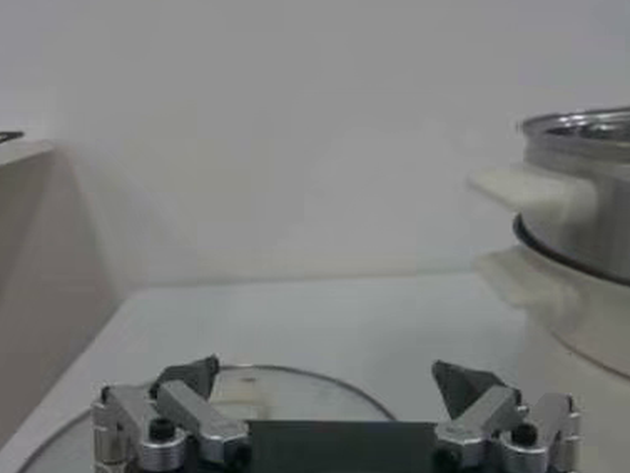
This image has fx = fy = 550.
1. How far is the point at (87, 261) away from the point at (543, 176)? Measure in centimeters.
About 59.9 cm, straight-line.
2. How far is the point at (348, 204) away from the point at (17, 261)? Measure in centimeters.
About 44.8 cm, straight-line.
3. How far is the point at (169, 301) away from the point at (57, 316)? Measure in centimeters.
About 18.7 cm, straight-line.
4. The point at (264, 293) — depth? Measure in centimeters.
It's 69.0 cm away.
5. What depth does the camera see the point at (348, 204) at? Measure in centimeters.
I'd say 70.0 cm.
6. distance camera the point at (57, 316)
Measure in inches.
29.5 in or so.
